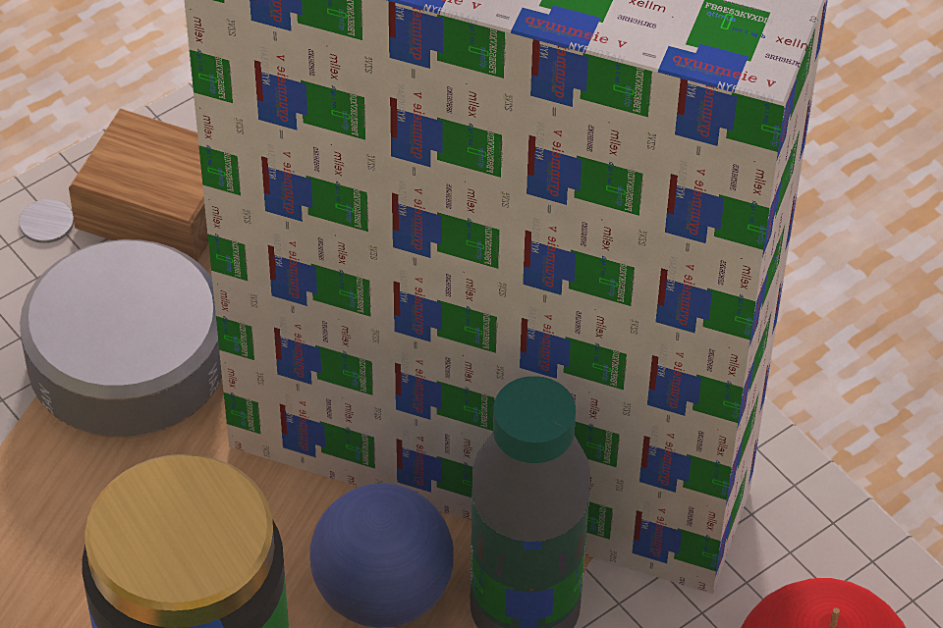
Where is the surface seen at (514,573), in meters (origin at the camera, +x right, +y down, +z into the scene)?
(0.016, 0.099, 1.056)

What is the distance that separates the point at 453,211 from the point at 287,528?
205 mm

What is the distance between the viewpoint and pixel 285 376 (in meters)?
1.104

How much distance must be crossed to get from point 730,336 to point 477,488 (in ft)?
0.383

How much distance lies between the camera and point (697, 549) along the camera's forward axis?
1096 millimetres

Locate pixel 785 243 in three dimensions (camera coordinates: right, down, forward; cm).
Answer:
(11.4, -2.6, 101.0)

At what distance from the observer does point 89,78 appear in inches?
84.17

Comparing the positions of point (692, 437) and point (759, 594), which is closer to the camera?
point (692, 437)

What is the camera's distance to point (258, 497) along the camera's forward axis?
97.0cm

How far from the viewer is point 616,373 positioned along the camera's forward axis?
102.7 centimetres

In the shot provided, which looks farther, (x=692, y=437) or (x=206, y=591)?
(x=692, y=437)

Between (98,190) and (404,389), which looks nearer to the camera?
(404,389)

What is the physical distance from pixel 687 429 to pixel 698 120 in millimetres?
169

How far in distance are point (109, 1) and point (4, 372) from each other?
1046 mm

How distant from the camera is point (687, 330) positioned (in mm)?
993

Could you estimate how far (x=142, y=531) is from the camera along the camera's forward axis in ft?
3.152

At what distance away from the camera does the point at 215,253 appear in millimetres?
1057
